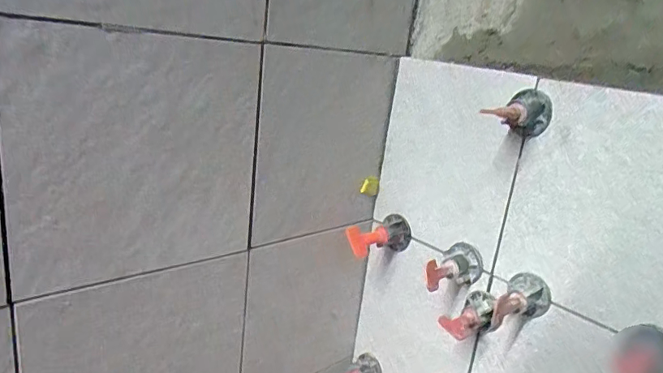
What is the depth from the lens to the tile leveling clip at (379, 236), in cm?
41.9
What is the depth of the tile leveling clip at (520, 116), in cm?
32.7
